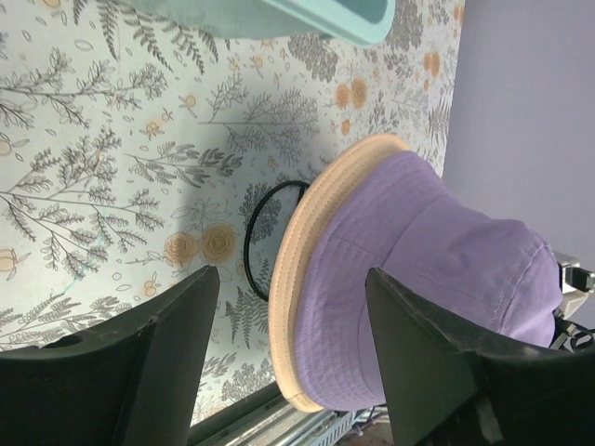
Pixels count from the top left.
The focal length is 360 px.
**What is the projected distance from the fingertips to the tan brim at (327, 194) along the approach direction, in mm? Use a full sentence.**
Along the tool axis, the tan brim at (327, 194) sits beyond the tool tip by 109 millimeters.

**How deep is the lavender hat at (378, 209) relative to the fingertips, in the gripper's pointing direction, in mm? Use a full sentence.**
Looking down the gripper's axis, the fingertips are behind the lavender hat at (378, 209) by 101 millimeters.

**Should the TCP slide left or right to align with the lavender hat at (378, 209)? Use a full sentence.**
Relative to the end effector, the lavender hat at (378, 209) falls on the right.

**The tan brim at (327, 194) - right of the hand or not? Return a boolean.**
true

